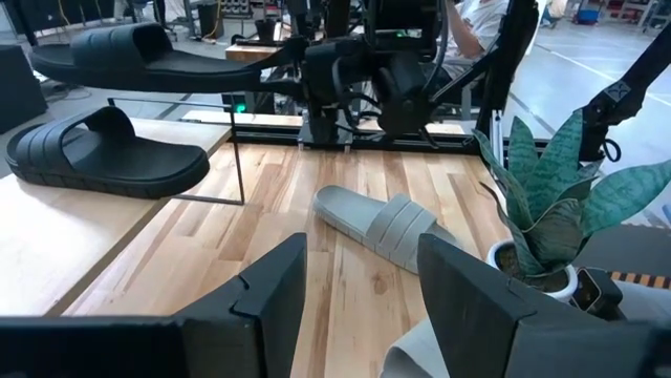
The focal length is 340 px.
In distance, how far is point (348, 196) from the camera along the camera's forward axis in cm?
58.4

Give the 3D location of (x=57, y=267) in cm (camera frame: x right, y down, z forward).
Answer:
(-23.6, 6.3, 28.2)

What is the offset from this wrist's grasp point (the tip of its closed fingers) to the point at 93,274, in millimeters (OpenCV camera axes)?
(-214, 49, 171)

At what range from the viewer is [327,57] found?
38.7 cm

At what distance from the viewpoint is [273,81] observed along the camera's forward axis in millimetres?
405

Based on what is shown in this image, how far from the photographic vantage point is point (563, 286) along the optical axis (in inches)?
14.74

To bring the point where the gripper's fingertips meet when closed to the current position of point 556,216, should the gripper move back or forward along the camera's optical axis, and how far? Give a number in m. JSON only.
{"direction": "forward", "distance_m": 0.178}

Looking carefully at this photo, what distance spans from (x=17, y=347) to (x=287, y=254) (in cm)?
5.7

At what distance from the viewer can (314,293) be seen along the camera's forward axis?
17.89 inches

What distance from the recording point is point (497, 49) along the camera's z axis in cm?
67.4

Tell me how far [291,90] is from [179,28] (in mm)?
5869

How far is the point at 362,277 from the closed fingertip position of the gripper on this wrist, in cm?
38.4

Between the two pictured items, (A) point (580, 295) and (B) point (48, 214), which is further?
(A) point (580, 295)

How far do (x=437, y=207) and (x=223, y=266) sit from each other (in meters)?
0.379

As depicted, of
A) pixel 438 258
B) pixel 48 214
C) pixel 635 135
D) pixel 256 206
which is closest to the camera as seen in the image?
pixel 438 258

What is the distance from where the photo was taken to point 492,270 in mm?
77

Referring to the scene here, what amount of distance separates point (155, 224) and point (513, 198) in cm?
52.7

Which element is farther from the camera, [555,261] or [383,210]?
[383,210]

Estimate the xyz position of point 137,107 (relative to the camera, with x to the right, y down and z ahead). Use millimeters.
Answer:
(-1878, -796, 3164)

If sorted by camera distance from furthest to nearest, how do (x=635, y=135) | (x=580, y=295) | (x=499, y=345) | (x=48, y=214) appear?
(x=635, y=135)
(x=580, y=295)
(x=48, y=214)
(x=499, y=345)

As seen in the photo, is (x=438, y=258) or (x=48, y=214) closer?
(x=438, y=258)

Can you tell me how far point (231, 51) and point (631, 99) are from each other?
5.312 ft

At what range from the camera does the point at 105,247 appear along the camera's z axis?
0.991ft

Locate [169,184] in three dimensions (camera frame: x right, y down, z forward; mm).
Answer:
(-174, -8, 348)

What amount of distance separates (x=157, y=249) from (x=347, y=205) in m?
0.301

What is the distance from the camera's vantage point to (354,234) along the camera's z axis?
1.738ft

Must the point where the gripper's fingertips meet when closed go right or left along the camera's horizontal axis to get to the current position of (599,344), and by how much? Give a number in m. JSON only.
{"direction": "right", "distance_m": 0.022}
